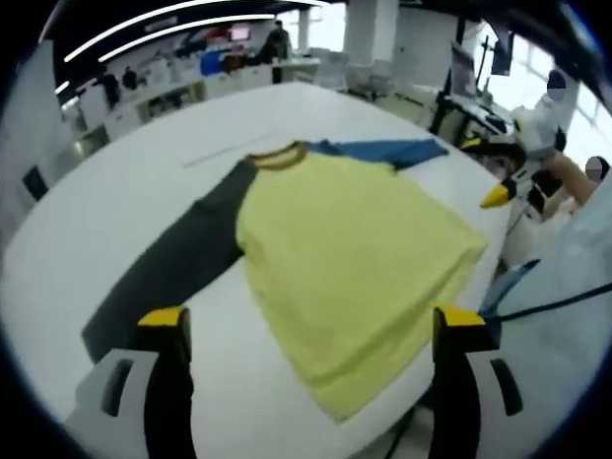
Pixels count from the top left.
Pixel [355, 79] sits 2801 millimeters from the camera.
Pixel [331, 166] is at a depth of 395 millimeters.
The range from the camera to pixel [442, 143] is 548 millimeters.
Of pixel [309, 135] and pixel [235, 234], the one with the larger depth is pixel [309, 135].
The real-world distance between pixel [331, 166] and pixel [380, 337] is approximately 314 millimeters.
